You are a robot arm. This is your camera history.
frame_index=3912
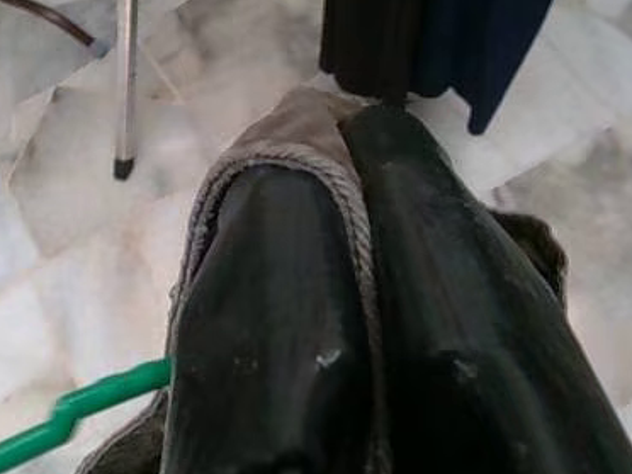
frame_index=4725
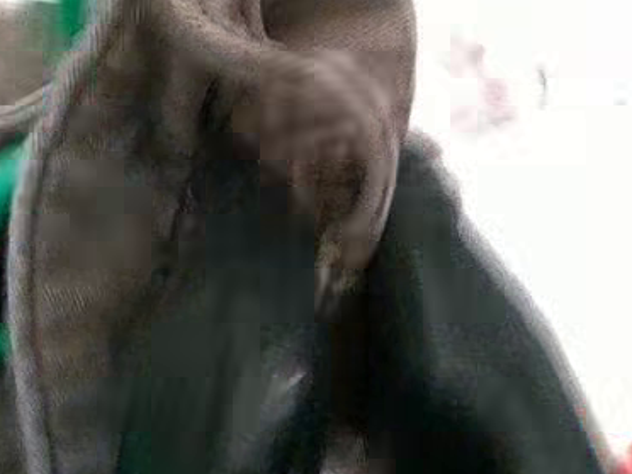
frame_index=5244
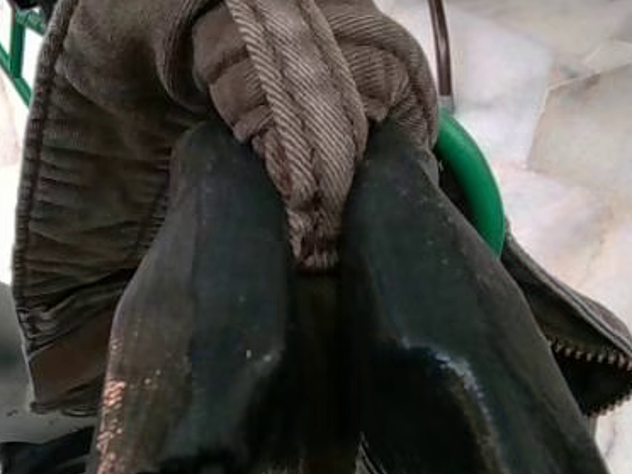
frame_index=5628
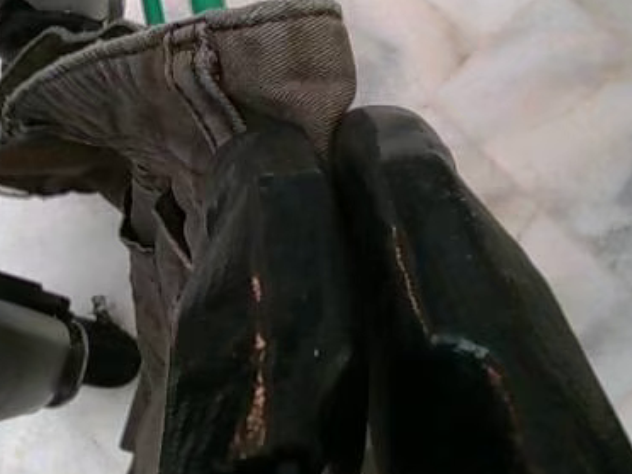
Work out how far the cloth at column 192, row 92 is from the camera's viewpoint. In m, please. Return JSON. {"result_m": 0.089}
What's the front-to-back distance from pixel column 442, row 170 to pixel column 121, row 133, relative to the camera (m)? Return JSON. {"result_m": 0.038}
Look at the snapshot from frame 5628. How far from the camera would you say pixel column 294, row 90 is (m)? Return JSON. {"result_m": 0.085}
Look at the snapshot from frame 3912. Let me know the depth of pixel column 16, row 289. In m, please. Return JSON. {"result_m": 0.926}
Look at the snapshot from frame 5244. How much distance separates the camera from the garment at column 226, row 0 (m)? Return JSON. {"result_m": 0.074}
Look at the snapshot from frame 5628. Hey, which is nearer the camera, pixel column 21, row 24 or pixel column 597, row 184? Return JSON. {"result": "pixel column 21, row 24"}
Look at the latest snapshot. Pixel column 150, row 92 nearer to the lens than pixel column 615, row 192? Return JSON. {"result": true}
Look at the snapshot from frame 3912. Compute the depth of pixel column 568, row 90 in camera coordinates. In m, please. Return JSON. {"result_m": 1.043}
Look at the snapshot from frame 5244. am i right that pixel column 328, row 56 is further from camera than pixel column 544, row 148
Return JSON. {"result": false}
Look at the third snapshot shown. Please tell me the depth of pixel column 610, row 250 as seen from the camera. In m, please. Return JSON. {"result_m": 0.926}
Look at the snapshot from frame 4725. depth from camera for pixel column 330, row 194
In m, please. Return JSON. {"result_m": 0.068}
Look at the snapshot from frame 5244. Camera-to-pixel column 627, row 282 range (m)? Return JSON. {"result_m": 0.906}
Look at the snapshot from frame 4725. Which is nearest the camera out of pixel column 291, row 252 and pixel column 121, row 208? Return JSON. {"result": "pixel column 291, row 252"}
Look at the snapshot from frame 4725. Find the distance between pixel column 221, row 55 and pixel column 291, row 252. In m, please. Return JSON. {"result_m": 0.022}
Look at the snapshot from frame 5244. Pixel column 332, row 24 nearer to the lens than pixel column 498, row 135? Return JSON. {"result": true}
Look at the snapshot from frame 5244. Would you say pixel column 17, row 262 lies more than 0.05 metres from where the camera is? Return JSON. {"result": true}
